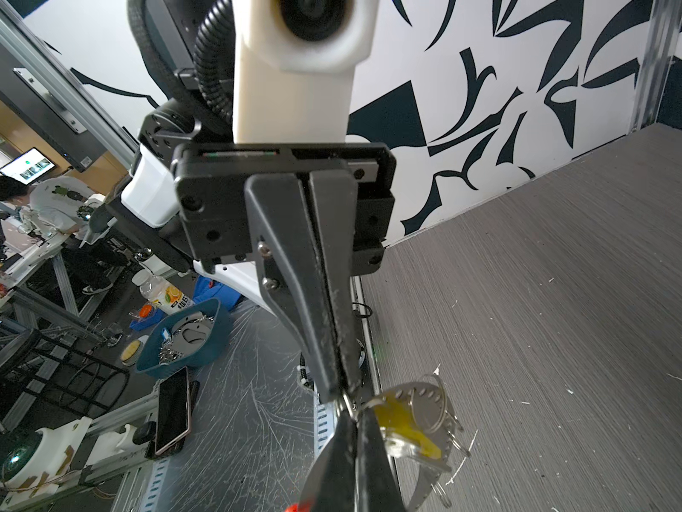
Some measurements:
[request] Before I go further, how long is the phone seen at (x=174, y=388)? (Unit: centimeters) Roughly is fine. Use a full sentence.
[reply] Judging from the image, the phone seen at (x=174, y=388) is about 16 centimeters long.
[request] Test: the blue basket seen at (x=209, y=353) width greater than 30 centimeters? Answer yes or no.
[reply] no
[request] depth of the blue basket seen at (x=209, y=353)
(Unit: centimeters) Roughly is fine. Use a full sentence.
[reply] Seen from the camera, the blue basket seen at (x=209, y=353) lies at a depth of 70 centimeters.
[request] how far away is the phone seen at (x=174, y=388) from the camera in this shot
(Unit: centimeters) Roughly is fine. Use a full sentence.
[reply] The camera sees the phone seen at (x=174, y=388) at a depth of 67 centimeters.
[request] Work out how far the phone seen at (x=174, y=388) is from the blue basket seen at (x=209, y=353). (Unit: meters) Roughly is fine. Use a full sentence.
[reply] The blue basket seen at (x=209, y=353) lies at a distance from the phone seen at (x=174, y=388) of about 0.10 meters.
